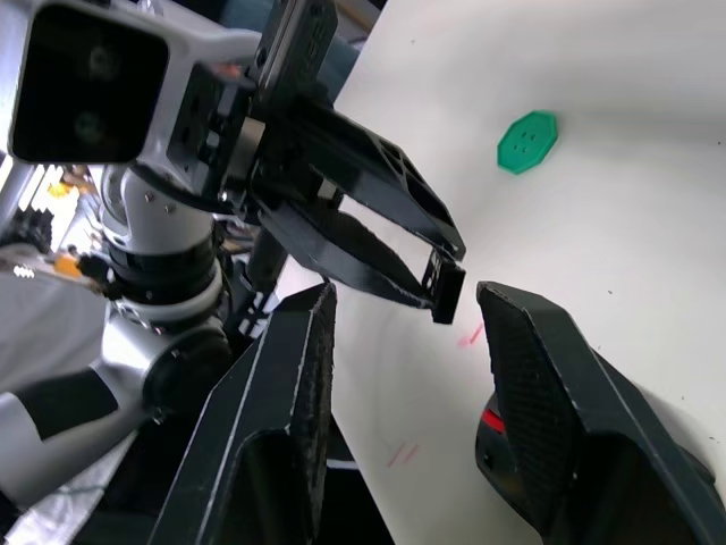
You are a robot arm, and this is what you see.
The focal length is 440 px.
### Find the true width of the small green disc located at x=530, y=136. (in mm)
Around 45 mm, I'd say.

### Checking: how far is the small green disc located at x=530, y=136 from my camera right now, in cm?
Around 28.9 cm.

